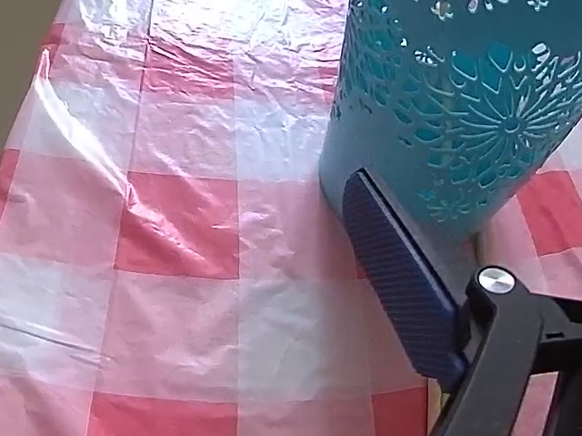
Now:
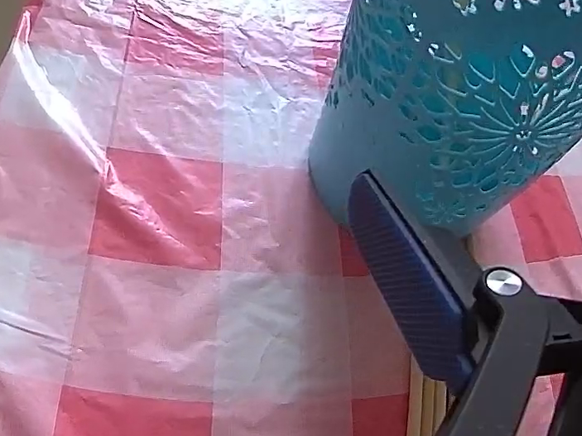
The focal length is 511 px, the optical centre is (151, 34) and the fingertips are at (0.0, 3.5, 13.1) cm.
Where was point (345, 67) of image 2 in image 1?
[344, 81]
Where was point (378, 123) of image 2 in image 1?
[377, 129]
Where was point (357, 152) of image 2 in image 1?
[360, 159]
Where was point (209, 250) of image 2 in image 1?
[227, 261]
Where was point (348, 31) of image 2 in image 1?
[344, 47]
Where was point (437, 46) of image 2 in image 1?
[421, 52]
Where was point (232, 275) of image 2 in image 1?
[250, 282]
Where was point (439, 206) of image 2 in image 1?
[442, 203]
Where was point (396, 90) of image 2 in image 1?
[389, 96]
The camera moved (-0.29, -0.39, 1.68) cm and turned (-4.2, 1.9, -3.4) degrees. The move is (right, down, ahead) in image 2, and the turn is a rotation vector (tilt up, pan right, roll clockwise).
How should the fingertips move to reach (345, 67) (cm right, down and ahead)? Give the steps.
In image 1: (344, 81)
Lens distortion: small
Corrected for the turn = (344, 81) rotated by (4.2, -1.9, 3.4) degrees = (322, 54)
Shift in x = 322 - 345 = -23 px
Pixels from centre = 322 - 151 = 171 px
Depth = (focal length · move right - pixels from centre · move ahead) / shift = (511 · (-0.29) - 171 · 1.68) / (-23) = (-148.19 - 287.28) / (-23) = -435.47 / (-23) = 18.9 cm
Right of the camera ≈ 7.6 cm
Down from the camera ≈ 1.3 cm
From the fingertips = (right, down, depth) - fingertips = (7.6, 1.3, 18.9) - (0.0, 3.5, 13.1) = (7.6, -2.2, 5.8) cm
Between the fingers? no
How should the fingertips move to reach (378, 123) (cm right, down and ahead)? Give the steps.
In image 1: (377, 129)
Lens distortion: large, but it has little effect on this depth
Corrected for the turn = (377, 129) rotated by (4.2, -1.9, 3.4) degrees = (350, 102)
Shift in x = 350 - 378 = -28 px
Pixels from centre = 350 - 151 = 199 px
Depth = (focal length · move right - pixels from centre · move ahead) / shift = (511 · (-0.29) - 199 · 1.68) / (-28) = (-148.19 - 334.32) / (-28) = -482.51 / (-28) = 17.2 cm
Right of the camera ≈ 8.3 cm
Down from the camera ≈ 3.3 cm
From the fingertips = (right, down, depth) - fingertips = (8.3, 3.3, 17.2) - (0.0, 3.5, 13.1) = (8.3, -0.2, 4.1) cm
Between the fingers? no
